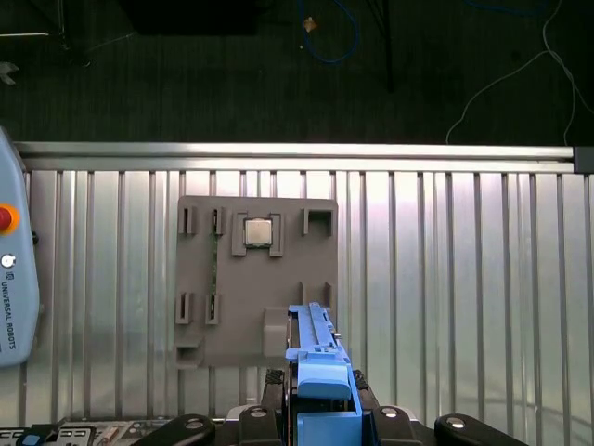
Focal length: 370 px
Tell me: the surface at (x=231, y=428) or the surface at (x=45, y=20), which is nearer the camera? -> the surface at (x=231, y=428)
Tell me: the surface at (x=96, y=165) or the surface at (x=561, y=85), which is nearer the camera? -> the surface at (x=96, y=165)
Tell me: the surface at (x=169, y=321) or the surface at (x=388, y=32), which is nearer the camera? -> the surface at (x=169, y=321)
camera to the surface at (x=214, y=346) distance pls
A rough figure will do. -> 46 cm
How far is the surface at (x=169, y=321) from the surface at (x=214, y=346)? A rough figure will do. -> 7 cm
